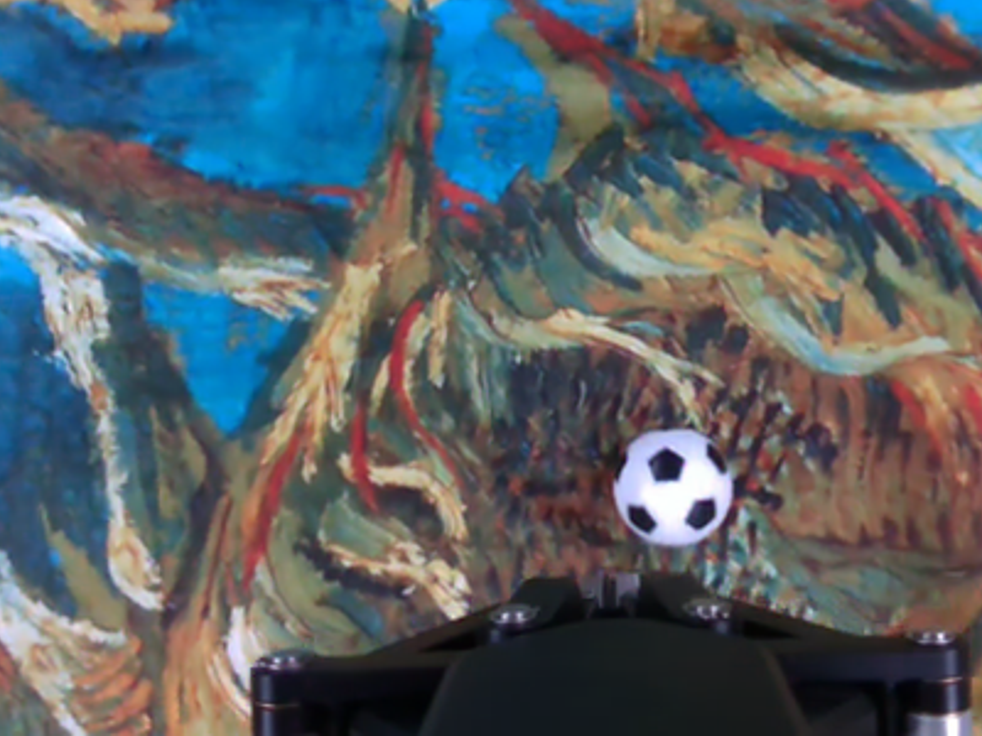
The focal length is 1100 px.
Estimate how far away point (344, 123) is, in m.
0.350
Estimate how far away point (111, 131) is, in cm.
35.3
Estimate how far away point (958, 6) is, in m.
0.343
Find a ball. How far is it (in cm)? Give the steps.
Pixel: (671, 479)
Edges: (614, 488), (732, 488)
Size in pixels = 732 - 614 = 118 px
True size ≈ 3.5 cm
Depth = focal length · true size / size in pixels = 1100 · 3.5 / 118 = 32.6 cm
